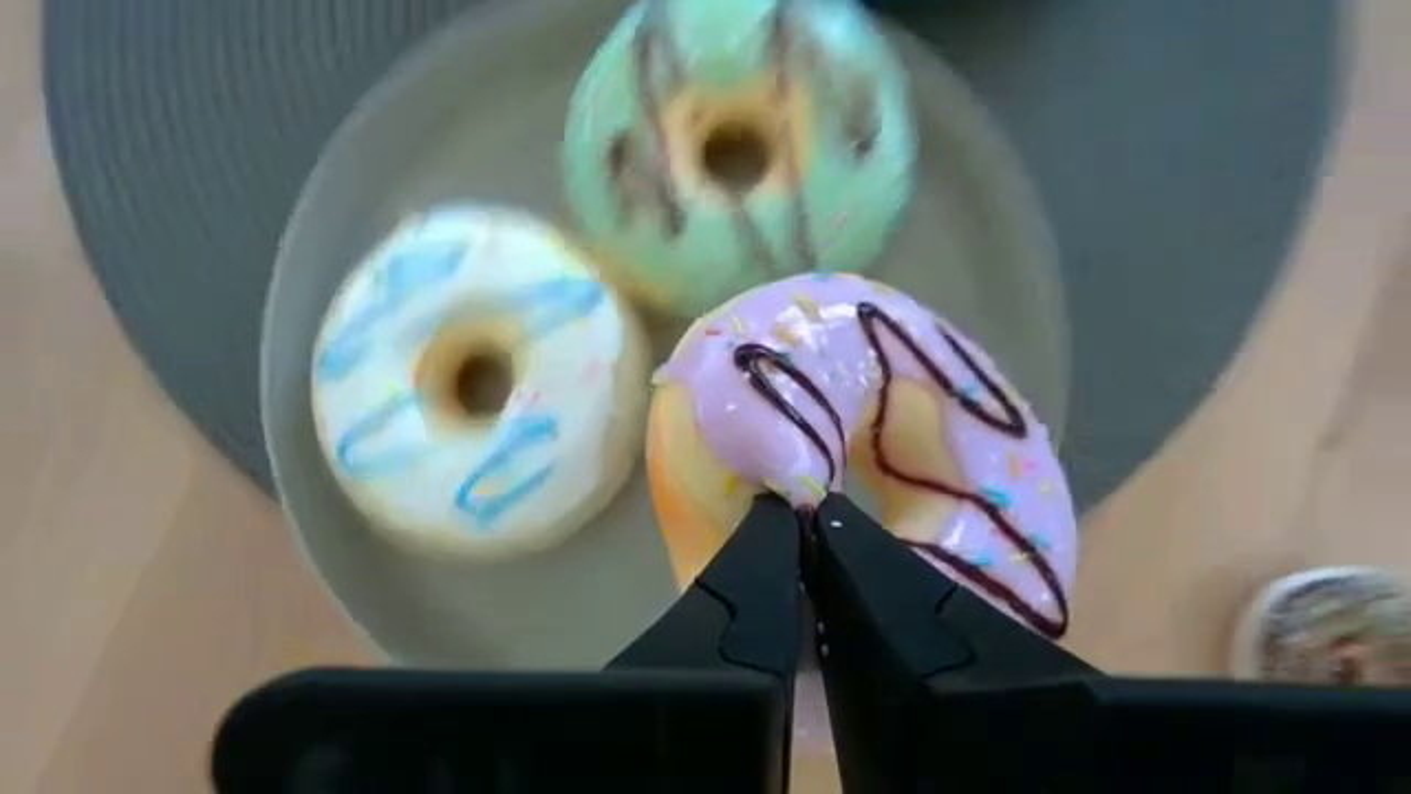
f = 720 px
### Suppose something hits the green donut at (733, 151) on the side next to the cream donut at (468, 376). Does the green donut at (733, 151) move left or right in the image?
right

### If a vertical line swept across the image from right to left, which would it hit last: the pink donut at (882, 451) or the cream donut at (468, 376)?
the cream donut

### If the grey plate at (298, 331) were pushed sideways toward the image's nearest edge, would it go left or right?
left

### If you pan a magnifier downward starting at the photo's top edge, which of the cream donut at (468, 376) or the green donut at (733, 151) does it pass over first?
the green donut

